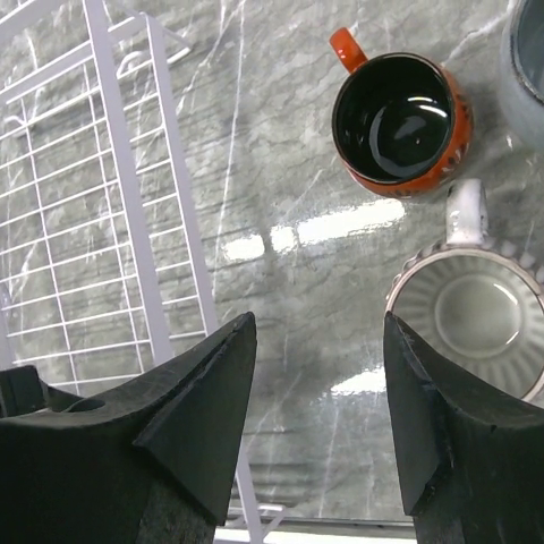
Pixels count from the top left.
Operator: Which of the image's two halves, left or right, should you print if you want the red mug seen at 398,119 in the print?
Robot: right
Operator: With y growing downward, would a filter keeping objects whose y is greater than the y of the ribbed cup seen at 477,319 keep the red mug seen at 398,119?
Robot: no
Operator: Rejecting the object shown higher in the frame, which of the red mug seen at 398,119 or the ribbed cup seen at 477,319 would be chosen?
Robot: the ribbed cup
